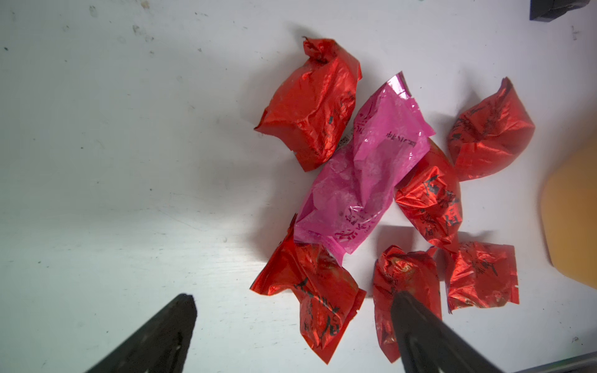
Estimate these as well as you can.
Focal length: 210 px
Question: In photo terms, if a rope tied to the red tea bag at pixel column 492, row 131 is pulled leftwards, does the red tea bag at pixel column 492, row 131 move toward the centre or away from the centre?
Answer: Toward the centre

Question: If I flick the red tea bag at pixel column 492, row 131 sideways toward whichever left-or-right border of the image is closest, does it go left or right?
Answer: Right

